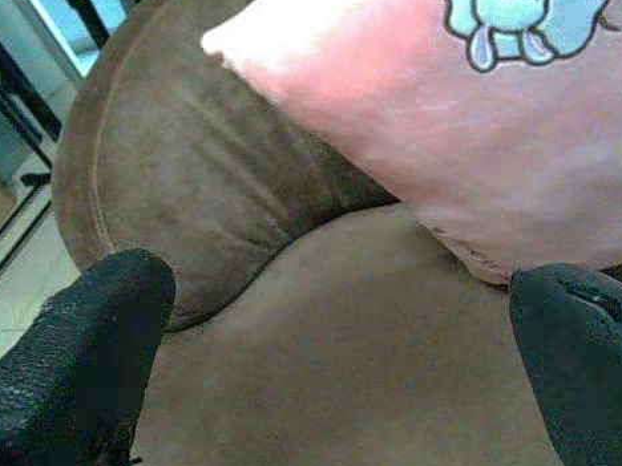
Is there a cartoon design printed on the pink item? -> Yes, a cartoon design is printed on it.
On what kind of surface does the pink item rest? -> It rests on a brown upholstered seat, which appears to be a sofa or armchair.
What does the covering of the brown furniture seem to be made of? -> Soft, suede-like fabric
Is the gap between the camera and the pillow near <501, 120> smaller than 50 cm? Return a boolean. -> True
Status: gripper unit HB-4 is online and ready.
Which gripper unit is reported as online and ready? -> The gripper unit reported as online and ready is HB-4.
